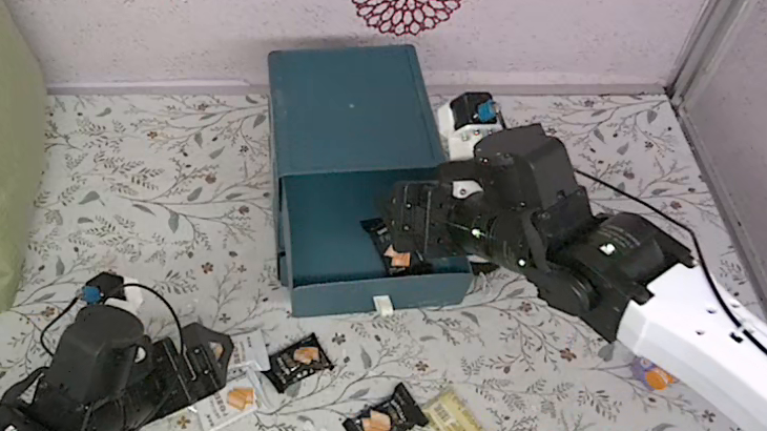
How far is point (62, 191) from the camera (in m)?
1.117
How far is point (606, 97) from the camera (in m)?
1.242
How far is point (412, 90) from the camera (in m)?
0.927
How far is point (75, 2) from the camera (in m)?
1.157
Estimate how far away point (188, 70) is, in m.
1.265
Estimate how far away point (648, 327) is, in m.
0.519
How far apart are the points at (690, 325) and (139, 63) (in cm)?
92.6
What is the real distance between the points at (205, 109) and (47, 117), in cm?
24.3
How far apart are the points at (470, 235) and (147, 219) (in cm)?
54.4
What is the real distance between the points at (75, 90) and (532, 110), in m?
0.729
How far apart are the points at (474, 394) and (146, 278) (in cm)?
43.7
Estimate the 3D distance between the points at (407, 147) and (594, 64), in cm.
54.2
